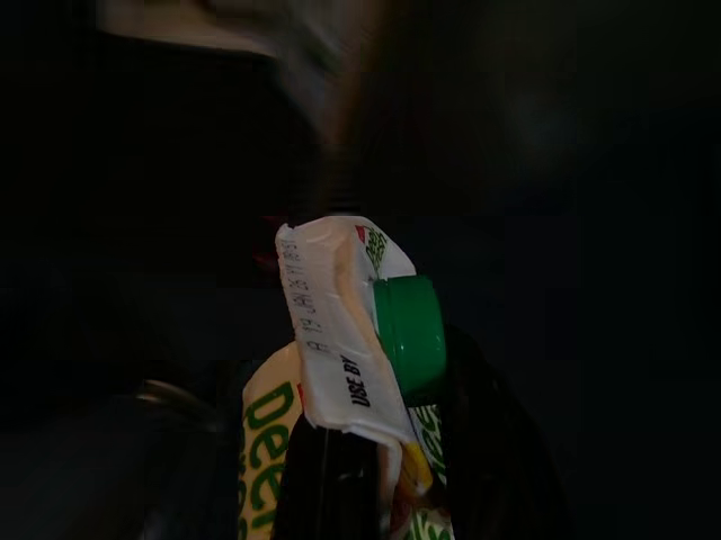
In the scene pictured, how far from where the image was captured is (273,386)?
0.371 ft

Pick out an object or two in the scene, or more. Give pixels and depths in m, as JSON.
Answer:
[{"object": "green cap", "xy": [407, 338], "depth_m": 0.079}]

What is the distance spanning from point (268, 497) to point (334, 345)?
2.06 inches

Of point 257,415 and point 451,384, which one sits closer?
point 451,384

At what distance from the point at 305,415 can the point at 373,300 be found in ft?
0.078

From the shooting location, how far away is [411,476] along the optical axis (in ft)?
0.240

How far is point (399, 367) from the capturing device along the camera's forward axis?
78mm

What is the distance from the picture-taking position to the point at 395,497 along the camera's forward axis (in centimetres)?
7.5

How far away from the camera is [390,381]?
0.070 meters

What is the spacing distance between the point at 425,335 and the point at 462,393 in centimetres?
1.1

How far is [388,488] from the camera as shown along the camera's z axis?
0.068 meters

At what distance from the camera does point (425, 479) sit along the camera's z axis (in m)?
0.073

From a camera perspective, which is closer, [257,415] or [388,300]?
[388,300]

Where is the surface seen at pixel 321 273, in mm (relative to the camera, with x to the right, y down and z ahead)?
(-8, 2, 79)

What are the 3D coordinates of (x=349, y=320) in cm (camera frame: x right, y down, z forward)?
(-0.3, 1.0, 7.5)

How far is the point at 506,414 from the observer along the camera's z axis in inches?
2.87

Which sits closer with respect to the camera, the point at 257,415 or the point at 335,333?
the point at 335,333

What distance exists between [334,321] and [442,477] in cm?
3.3
